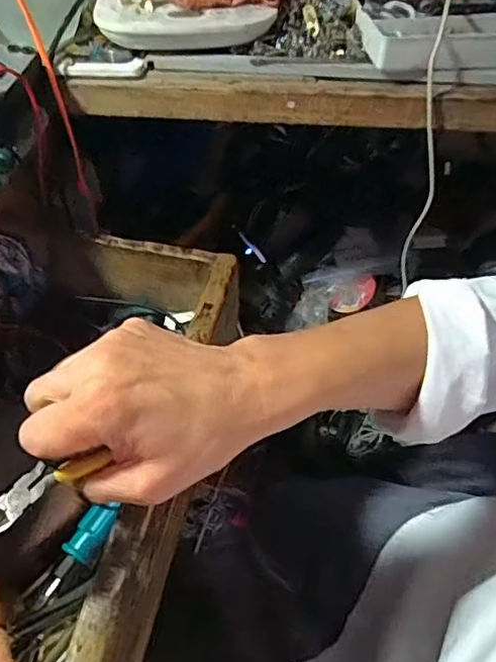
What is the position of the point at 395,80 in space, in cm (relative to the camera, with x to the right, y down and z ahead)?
(12.3, -21.4, 49.1)

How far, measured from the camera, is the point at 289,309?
80.4 centimetres

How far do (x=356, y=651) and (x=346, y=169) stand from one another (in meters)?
0.606

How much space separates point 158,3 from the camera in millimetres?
516

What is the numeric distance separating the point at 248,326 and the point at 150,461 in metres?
0.498

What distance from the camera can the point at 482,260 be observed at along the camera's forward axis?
2.628 feet

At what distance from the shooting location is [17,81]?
44.2cm

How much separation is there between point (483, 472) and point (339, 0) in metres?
0.497

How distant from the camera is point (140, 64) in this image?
511mm

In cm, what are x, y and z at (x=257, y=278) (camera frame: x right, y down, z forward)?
(0.9, -7.5, 80.4)

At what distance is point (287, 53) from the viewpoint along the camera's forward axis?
50.8 centimetres

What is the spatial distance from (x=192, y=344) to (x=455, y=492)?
414mm

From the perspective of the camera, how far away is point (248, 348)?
335 mm

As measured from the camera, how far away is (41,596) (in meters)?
0.404

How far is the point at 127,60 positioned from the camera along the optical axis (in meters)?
0.515

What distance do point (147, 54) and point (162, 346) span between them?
0.326m

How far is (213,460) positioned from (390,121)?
0.343 m

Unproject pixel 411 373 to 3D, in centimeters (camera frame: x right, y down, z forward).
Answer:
(9.6, 2.4, 35.4)
